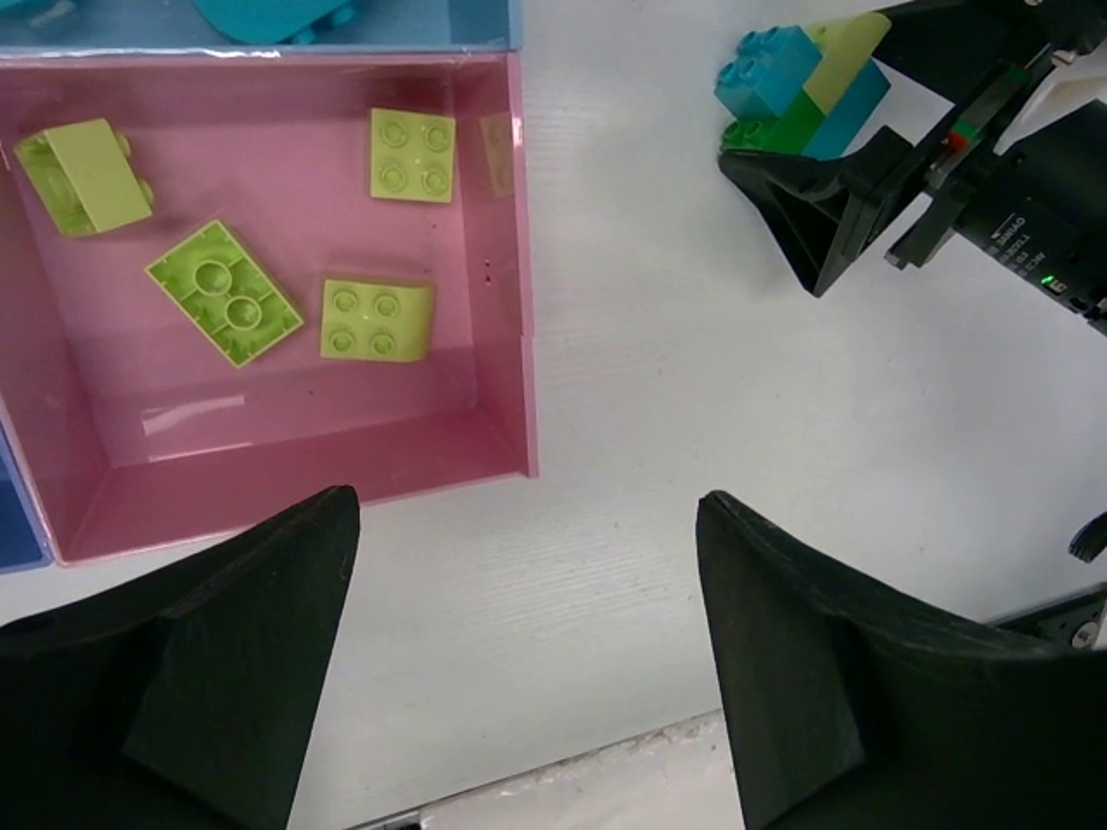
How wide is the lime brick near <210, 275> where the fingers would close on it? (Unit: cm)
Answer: Roughly 3.1 cm
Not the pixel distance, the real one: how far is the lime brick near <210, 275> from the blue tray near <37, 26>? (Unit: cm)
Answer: Roughly 9.0 cm
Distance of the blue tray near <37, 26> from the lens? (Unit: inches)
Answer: Roughly 8.5 in
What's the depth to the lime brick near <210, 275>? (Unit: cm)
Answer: Roughly 24.3 cm
